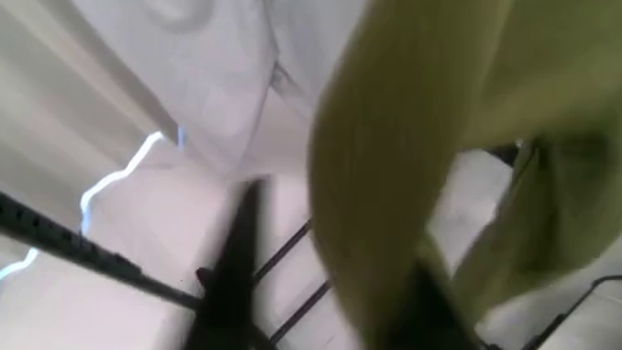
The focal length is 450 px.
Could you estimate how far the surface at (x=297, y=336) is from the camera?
40.9 inches
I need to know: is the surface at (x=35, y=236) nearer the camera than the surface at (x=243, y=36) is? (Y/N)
Y
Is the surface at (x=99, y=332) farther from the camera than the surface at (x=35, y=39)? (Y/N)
Y
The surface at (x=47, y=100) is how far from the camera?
43.0 inches
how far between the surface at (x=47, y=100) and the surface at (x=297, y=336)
34.1 inches
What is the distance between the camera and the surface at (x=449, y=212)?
42.6 inches
